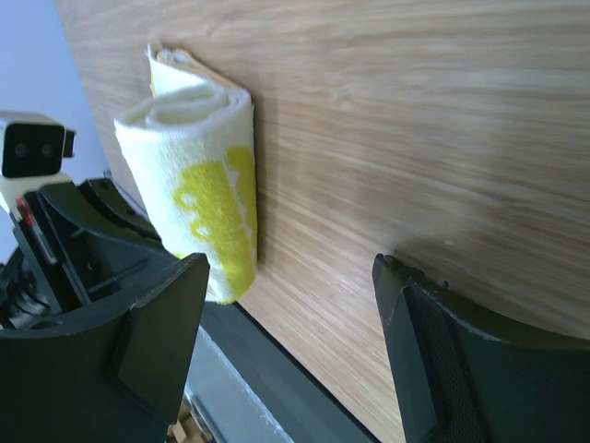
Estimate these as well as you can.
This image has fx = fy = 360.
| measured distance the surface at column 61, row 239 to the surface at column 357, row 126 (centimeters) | 21 |
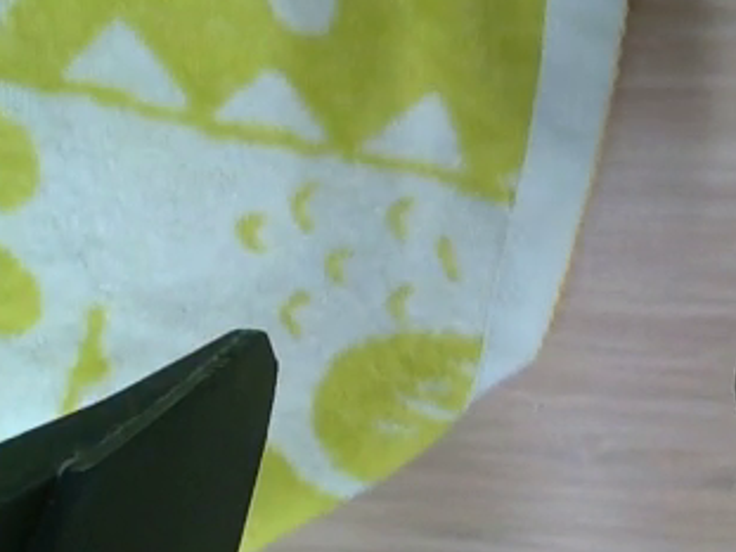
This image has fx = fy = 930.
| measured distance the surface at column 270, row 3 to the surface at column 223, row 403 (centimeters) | 10 |
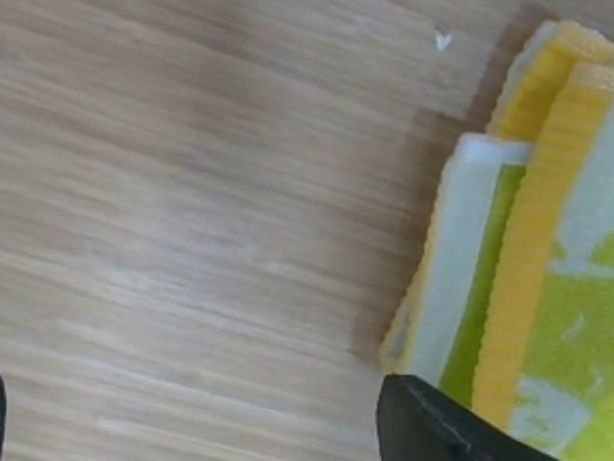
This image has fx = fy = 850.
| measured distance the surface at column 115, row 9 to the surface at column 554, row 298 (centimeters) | 15 |
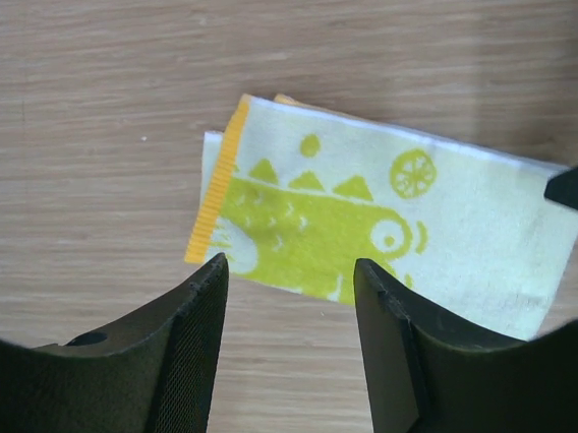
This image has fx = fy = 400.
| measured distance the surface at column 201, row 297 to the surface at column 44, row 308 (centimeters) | 32 |
